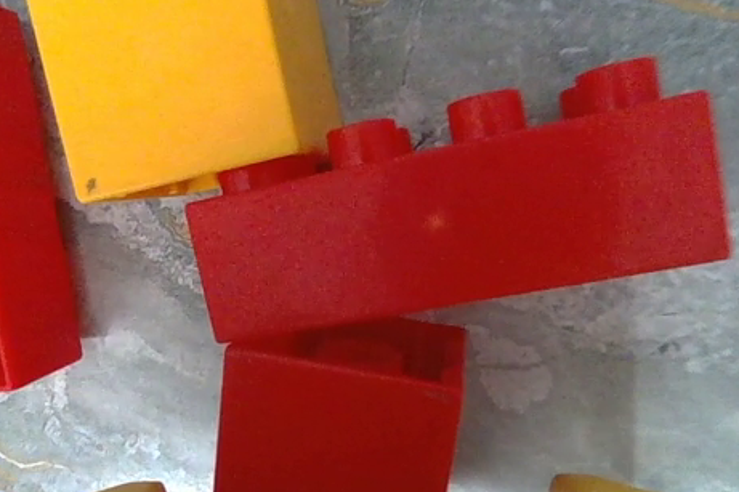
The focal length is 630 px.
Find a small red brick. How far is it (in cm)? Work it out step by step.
Position in the image: (337, 483)
Edges: (216, 471), (446, 490)
Size in pixels = √((446 − 216)² + (490 − 471)²) = 231 px
Physical size ≈ 3.1 cm
Depth = focal length × physical size / size in pixels = 630 × 3.1 / 231 = 8.5 cm
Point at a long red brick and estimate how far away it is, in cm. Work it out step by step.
Position in the image: (464, 217)
Edges: (192, 244), (716, 153)
Size in pixels = √((716 − 192)² + (244 − 153)²) = 532 px
Physical size ≈ 6.3 cm
Depth = focal length × physical size / size in pixels = 630 × 6.3 / 532 = 7.5 cm
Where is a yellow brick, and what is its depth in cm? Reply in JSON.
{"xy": [167, 32], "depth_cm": 7.7}
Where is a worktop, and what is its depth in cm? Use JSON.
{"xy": [672, 18], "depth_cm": 9.4}
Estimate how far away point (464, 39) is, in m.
0.101
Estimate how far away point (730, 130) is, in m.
0.095
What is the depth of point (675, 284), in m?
0.100
